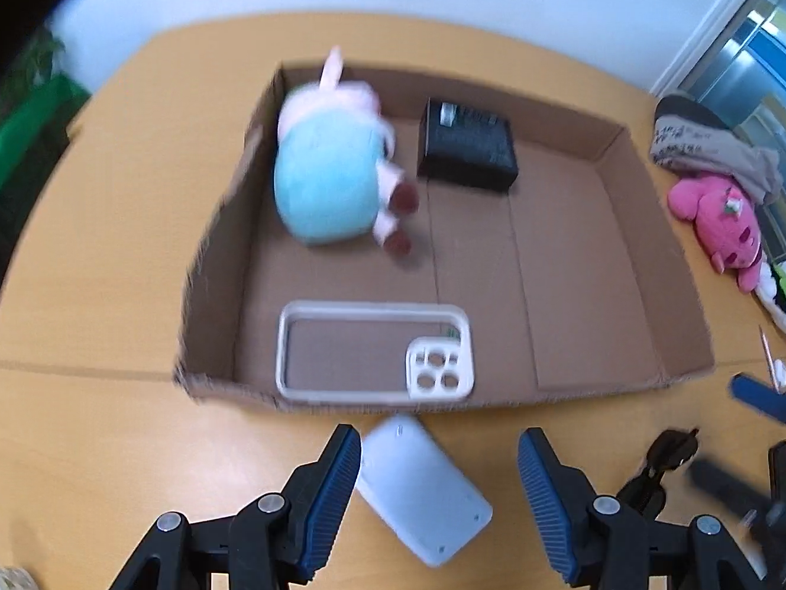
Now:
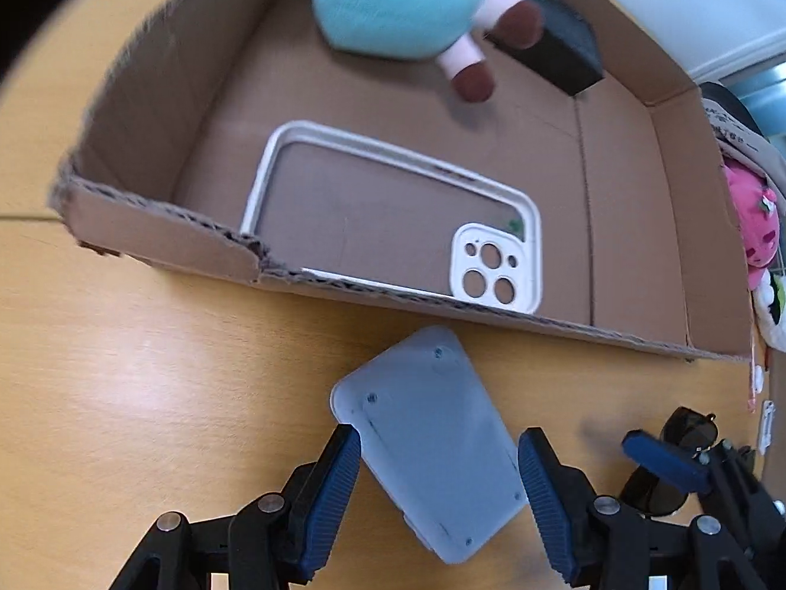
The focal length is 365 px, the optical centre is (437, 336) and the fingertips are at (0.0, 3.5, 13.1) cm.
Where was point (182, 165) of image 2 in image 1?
[234, 342]
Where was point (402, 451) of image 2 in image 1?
[388, 495]
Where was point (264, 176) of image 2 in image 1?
[281, 343]
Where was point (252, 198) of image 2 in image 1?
[278, 357]
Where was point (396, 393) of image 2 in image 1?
[378, 459]
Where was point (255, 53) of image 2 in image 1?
[258, 254]
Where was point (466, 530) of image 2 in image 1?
[439, 543]
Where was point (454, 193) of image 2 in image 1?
[403, 323]
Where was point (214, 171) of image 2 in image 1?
[253, 340]
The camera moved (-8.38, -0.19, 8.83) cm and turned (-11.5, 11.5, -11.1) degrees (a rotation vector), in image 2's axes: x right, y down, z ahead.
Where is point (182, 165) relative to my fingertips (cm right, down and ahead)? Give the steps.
Match in image 1: (234, 342)
Lens distortion: too large to triangulate
Estimated depth ≈ 11.5 cm
Right of the camera ≈ -11.0 cm
Down from the camera ≈ -7.3 cm
Offset = (right, down, depth) − fingertips = (-11.0, -7.3, 11.5) − (0.0, 3.5, 13.1) = (-11.0, -10.8, -1.6) cm
Between the fingers? no
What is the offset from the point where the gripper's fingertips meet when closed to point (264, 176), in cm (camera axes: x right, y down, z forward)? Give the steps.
Match in image 1: (281, 343)
Lens distortion: too large to triangulate
Estimated depth ≈ 13.1 cm
Right of the camera ≈ -7.4 cm
Down from the camera ≈ -6.8 cm
Offset = (right, down, depth) − fingertips = (-7.4, -6.8, 13.1) − (0.0, 3.5, 13.1) = (-7.4, -10.3, 0.0) cm
Between the fingers? no
